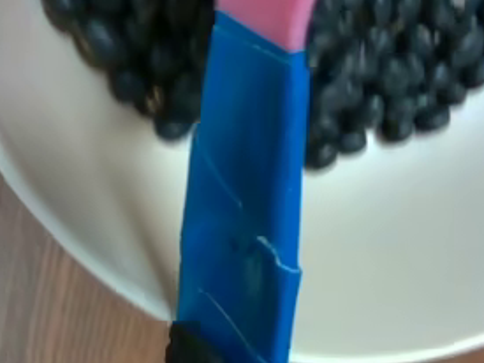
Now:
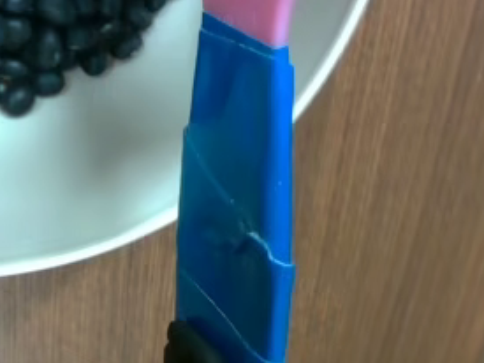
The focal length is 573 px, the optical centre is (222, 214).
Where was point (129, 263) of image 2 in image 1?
hidden
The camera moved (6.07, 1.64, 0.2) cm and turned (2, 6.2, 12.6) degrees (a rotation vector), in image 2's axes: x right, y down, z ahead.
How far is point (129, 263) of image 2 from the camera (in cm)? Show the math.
Same point in image 1: hidden, so can't triangulate
Depth ≈ 24.3 cm
